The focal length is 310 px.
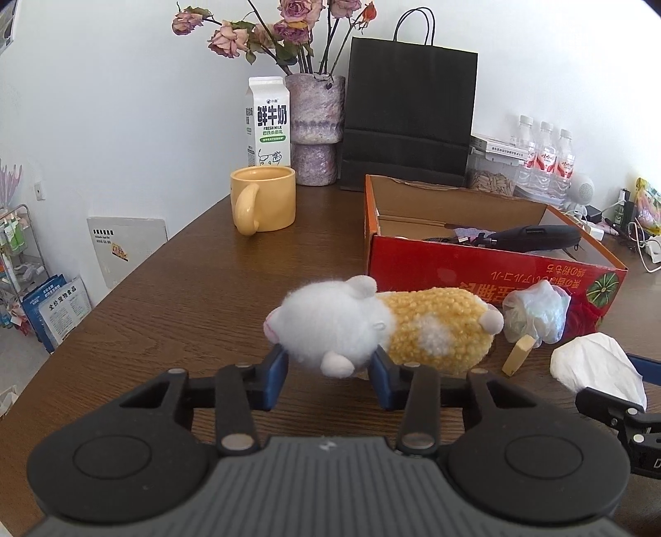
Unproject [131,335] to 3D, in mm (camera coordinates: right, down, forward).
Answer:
(-179, 54, 235)

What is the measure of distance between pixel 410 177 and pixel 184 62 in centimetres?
65.8

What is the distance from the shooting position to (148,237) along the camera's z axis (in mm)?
896

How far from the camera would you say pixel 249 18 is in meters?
0.520

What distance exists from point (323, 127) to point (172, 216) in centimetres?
56.1

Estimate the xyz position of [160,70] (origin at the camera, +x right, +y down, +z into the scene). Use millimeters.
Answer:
(-465, -571, 619)

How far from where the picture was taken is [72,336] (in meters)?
0.221

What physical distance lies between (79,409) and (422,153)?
0.645 m

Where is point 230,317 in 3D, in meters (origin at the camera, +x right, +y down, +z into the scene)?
(-0.088, 0.037, 0.268)

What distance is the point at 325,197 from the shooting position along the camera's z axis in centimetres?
56.5

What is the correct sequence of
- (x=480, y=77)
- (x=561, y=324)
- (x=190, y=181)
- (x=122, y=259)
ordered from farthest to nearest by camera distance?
(x=122, y=259)
(x=190, y=181)
(x=480, y=77)
(x=561, y=324)

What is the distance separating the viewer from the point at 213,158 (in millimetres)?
736

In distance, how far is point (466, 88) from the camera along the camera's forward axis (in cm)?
46.7

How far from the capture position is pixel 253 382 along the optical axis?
10.2cm

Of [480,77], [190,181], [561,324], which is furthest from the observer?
[190,181]

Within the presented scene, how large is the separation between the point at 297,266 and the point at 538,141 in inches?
25.24

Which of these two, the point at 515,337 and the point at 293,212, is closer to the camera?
the point at 515,337

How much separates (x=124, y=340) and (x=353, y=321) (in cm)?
22.0

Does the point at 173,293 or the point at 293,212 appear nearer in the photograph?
the point at 173,293

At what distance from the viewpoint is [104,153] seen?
2.515 ft

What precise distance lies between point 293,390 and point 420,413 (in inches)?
5.82

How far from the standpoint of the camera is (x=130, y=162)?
30.40 inches

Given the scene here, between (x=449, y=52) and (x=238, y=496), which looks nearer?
(x=238, y=496)
